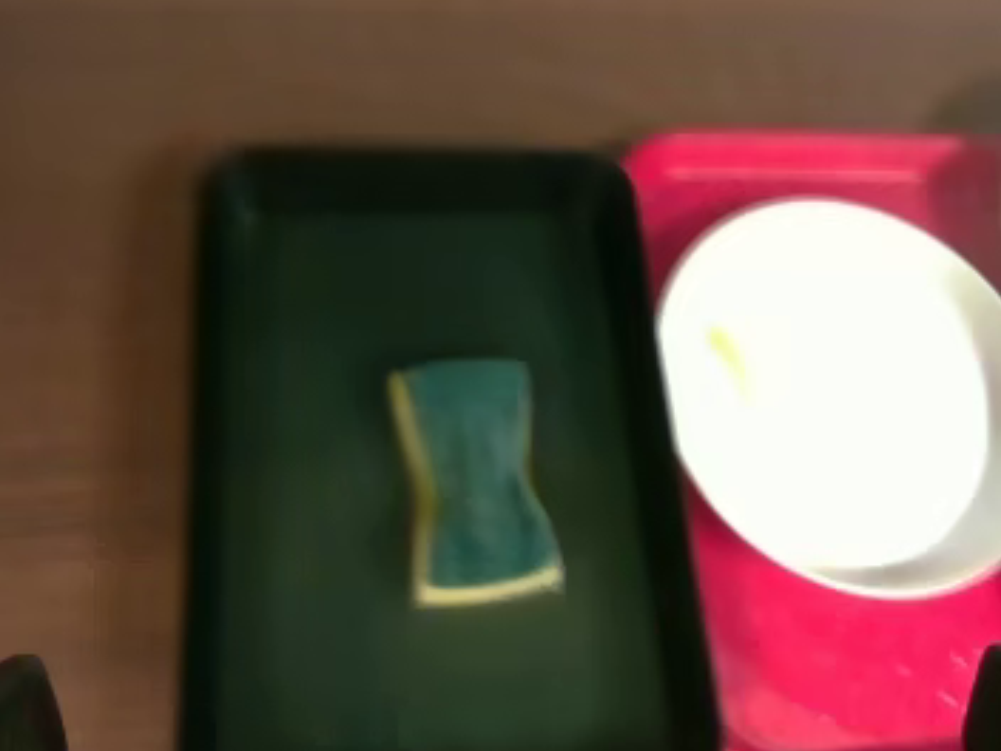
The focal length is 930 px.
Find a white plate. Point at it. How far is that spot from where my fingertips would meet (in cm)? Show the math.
Where the fingertips would meet: at (511, 701), depth: about 9.5 cm
White plate: at (860, 402), depth: about 43.0 cm
Ahead = object depth - fingertip depth = 43.0 - 9.5 = 33.5 cm
Right of the fingertips: about 15.9 cm
Down from the fingertips: about -2.1 cm
Total distance = sqrt(ahead^2 + right^2 + down^2) = sqrt(33.5^2 + 15.9^2 + (-2.1)^2) = 37.1 cm
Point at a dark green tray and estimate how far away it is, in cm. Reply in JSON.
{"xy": [277, 288], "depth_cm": 40.4}
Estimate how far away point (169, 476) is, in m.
0.369
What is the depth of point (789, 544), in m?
0.397
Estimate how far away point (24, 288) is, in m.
0.390
